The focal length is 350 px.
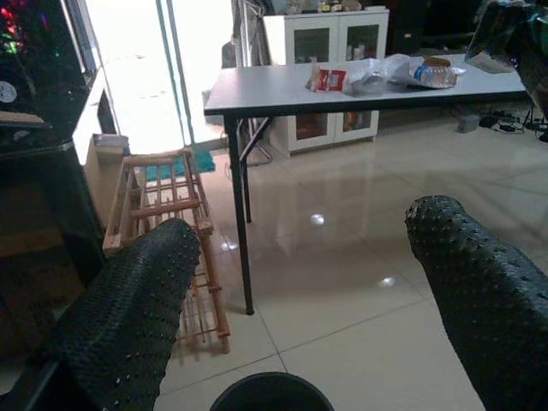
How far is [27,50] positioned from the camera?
96.8 centimetres

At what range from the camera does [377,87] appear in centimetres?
80.7

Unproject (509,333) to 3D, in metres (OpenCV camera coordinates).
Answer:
(0.042, 0.022, 0.061)

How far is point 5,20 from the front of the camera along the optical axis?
3.136 ft

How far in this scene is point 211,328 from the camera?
3.387ft

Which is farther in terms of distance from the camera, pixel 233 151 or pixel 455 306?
pixel 233 151

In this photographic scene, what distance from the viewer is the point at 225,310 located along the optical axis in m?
1.096

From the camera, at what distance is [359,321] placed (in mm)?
1030

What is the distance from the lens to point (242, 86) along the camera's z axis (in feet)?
3.134

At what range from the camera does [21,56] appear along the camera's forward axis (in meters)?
0.955

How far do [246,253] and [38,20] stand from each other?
86.9 cm

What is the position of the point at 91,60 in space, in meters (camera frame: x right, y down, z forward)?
(-0.712, -0.572, 1.319)

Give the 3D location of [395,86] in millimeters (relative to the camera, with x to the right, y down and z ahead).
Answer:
(293, -300, 842)

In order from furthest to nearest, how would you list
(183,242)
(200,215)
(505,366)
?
(200,215)
(183,242)
(505,366)

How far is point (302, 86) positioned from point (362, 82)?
18.1cm

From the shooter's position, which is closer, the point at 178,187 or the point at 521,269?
the point at 521,269

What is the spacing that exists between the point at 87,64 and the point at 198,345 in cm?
108.7

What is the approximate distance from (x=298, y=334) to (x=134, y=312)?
3.308 ft

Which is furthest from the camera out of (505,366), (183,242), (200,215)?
(200,215)

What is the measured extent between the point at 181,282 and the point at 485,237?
0.069 meters

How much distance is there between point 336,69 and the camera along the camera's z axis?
0.838m

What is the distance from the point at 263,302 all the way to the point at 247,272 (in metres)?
0.165

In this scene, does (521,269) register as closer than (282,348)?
Yes
